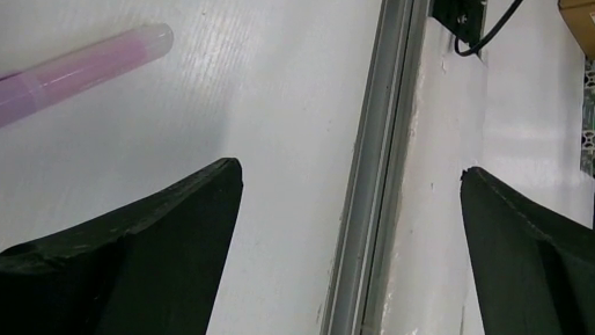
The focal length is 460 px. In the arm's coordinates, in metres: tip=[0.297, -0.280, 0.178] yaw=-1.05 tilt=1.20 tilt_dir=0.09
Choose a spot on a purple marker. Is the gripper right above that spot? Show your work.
Purple marker: at (26, 92)
Going straight down, the gripper lands at: (150, 174)
Offset right in the picture ≈ -0.065 m
Offset up in the picture ≈ 0.037 m
Picture right, in the arm's axes = (cos(yaw), sin(yaw)) = (cos(-1.05), sin(-1.05)) = (0.498, -0.867)
Picture up, in the arm's axes = (-sin(yaw), cos(yaw)) = (0.867, 0.498)
Move = offset right × picture right + offset up × picture up = -0.065 × (0.498, -0.867) + 0.037 × (0.867, 0.498) = (0.000, 0.075) m
Goal = tip + move = (0.297, -0.280) + (0.000, 0.075) = (0.297, -0.205) m
Length of the move = √(0.000² + 0.075²) = 0.075 m
Lined up (within 0.02 m)? 0.075 ≥ 0.02, so no
